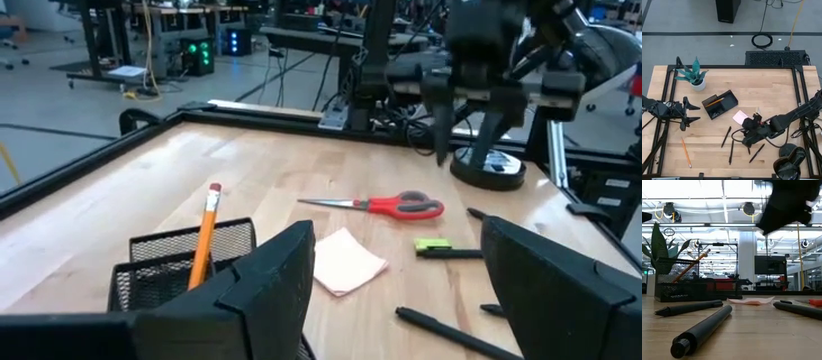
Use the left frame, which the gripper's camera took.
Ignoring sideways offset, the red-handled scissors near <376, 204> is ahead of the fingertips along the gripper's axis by 0.347 meters.
